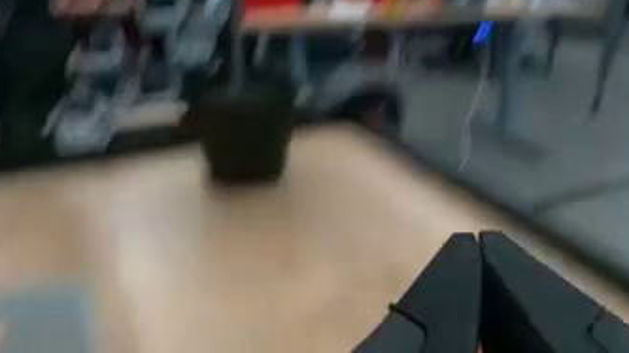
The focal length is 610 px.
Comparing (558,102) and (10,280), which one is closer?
(10,280)

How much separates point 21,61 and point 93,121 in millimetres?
123

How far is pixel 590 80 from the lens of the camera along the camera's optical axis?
183.40 inches

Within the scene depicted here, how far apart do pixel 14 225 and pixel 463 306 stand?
0.580 m

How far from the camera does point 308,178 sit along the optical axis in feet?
2.143

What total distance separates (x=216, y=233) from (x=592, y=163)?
293.5 centimetres

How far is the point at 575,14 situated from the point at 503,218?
2950mm

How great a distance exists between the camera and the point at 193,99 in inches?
23.47

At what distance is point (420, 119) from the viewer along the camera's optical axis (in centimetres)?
385.4

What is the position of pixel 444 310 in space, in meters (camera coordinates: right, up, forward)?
(0.016, -0.016, 0.071)

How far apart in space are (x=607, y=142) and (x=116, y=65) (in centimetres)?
261.5

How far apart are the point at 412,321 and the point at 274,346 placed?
1.102ft

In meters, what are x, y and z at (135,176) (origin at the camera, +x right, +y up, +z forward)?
(-0.185, 0.001, 0.683)

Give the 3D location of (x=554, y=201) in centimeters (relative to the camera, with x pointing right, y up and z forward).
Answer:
(108.9, -11.3, 264.3)

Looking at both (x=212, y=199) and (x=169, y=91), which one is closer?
(x=212, y=199)

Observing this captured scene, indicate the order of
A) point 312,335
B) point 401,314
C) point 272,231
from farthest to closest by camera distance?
point 272,231 → point 312,335 → point 401,314

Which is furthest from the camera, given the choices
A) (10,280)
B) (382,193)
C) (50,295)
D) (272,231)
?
(382,193)

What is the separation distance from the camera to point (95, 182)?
0.670 m

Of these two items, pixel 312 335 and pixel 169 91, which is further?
pixel 169 91

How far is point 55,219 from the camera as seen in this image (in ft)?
1.936

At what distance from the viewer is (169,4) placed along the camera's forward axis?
232.8cm

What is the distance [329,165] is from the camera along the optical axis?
687mm

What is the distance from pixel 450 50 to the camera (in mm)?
4697
